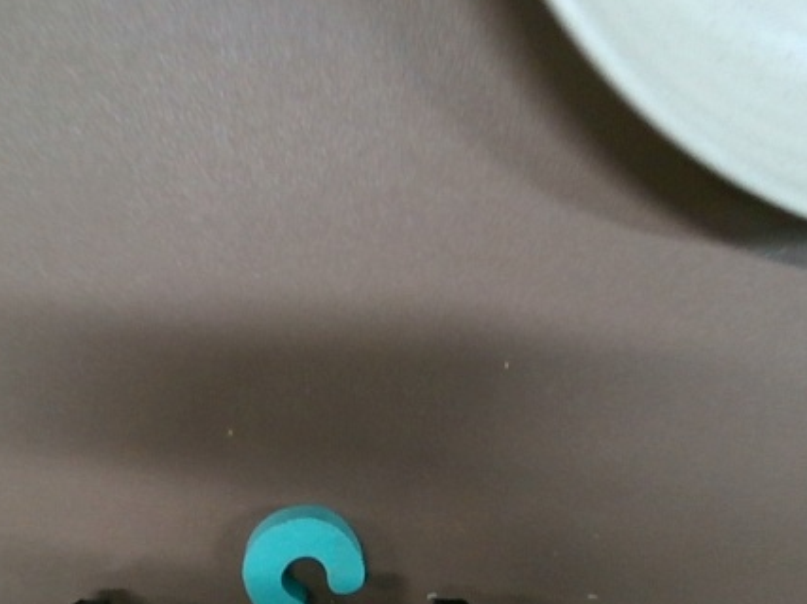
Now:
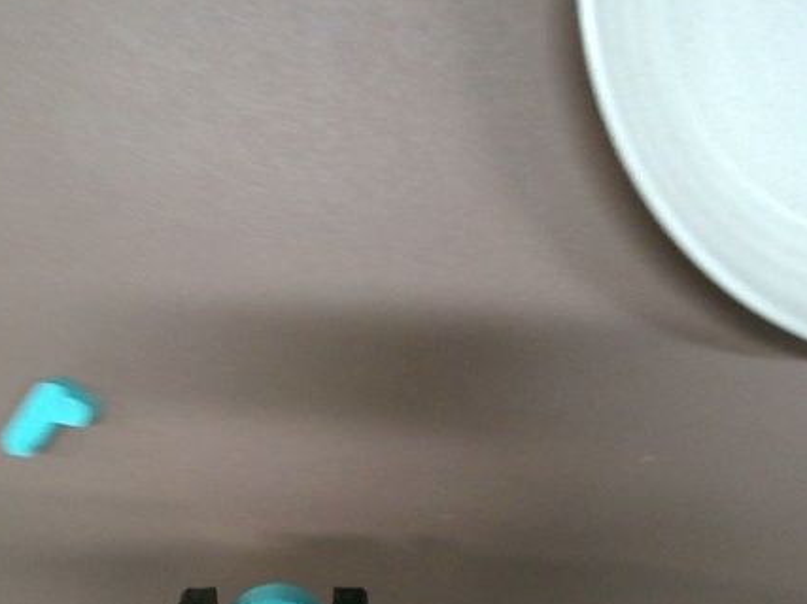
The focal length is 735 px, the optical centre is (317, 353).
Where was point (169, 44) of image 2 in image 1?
out of view
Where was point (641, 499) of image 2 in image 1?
[495, 423]
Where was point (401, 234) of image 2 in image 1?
[182, 16]
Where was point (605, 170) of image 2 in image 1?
out of view
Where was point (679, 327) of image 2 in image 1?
[556, 187]
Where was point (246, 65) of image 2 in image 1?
out of view
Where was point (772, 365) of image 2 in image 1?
[671, 249]
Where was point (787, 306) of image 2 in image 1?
[698, 141]
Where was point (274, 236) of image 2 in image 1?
out of view
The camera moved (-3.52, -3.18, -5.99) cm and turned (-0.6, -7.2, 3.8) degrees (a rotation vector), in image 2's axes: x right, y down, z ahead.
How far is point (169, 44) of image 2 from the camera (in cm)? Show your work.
In image 1: out of view, so can't triangulate
Depth by eye ≈ 19.4 cm
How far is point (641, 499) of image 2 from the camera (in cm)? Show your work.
In image 1: (495, 423)
Lens distortion: small
Corrected for the turn = (495, 423) rotated by (0.6, 7.2, -3.8) degrees = (600, 402)
Disparity in y = 402 - 499 = -97 px
Pixels from centre = 402 - 353 = 49 px
Depth = (focal length · move down - pixels from centre · move ahead) / disparity = (735 · (-3.18) - 49 · (-5.99)) / (-97) = (-2337.3 - (-293.51)) / (-97) = -2043.79 / (-97) = 21.1 cm
